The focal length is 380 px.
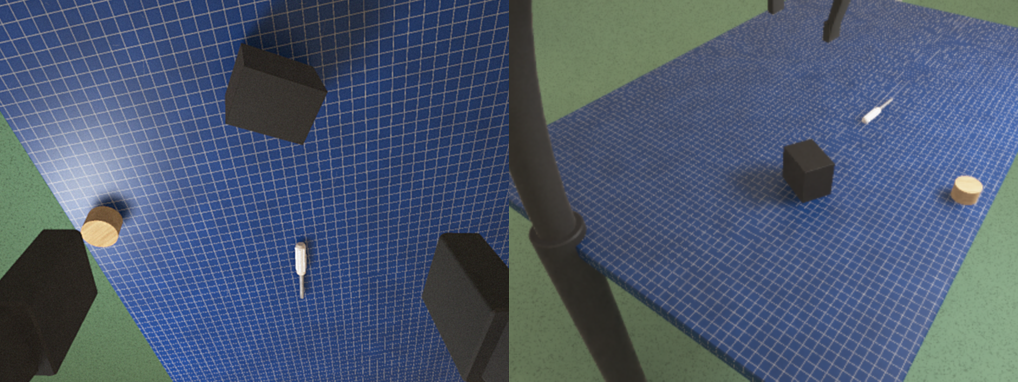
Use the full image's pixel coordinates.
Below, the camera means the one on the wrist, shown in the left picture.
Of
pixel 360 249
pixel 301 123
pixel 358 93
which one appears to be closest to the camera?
pixel 301 123

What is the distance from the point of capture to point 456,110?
1.542ft

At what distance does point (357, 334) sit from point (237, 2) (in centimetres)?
63.7

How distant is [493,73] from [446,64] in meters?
0.061

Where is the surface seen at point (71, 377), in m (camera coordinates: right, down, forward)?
(-1.007, 1.025, 2.084)

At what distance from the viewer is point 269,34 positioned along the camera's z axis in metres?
0.401

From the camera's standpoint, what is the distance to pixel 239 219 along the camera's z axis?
0.550 meters

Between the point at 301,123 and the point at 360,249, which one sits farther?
the point at 360,249

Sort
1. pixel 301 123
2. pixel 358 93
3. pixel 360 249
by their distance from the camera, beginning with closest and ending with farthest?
1. pixel 301 123
2. pixel 358 93
3. pixel 360 249

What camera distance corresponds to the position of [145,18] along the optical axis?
38.4 centimetres

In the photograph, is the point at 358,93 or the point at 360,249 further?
the point at 360,249

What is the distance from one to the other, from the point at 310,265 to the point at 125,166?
33.0 centimetres

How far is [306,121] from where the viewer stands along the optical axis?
379 mm

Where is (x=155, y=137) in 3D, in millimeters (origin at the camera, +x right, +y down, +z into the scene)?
(-122, -66, 464)

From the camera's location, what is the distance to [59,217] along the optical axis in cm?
142.5

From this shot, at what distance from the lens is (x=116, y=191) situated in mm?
507

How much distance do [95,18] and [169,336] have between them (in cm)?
55.5

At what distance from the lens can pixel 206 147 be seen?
18.74 inches

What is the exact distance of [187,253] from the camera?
585mm

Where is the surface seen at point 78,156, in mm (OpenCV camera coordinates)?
(-220, -43, 472)

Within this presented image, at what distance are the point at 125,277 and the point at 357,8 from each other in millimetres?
501

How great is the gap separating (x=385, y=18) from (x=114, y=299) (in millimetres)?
1678
